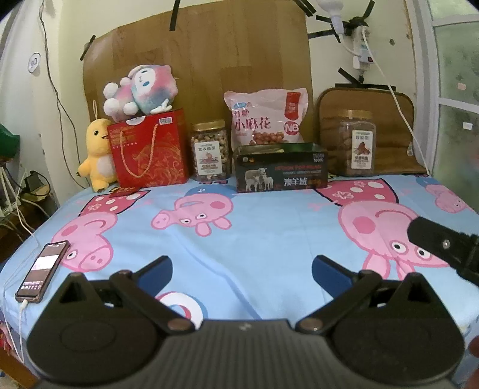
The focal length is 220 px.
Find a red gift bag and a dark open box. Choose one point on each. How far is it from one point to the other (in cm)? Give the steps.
Red gift bag: pixel (148, 150), depth ≈ 53.3 cm
Dark open box: pixel (281, 171), depth ≈ 46.2 cm
Offset across the image ≈ 33.6 cm
Depth offset = 53.3 − 46.2 = 7.1 cm
Distance = √(offset across the image² + depth offset²) = √(33.6² + 7.1²) = 34.3 cm
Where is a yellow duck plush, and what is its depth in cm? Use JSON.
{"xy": [97, 154], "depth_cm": 54.2}
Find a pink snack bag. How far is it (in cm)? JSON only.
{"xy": [266, 118], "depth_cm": 56.5}
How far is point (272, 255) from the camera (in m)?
0.30
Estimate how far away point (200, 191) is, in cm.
51.6
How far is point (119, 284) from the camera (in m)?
0.08
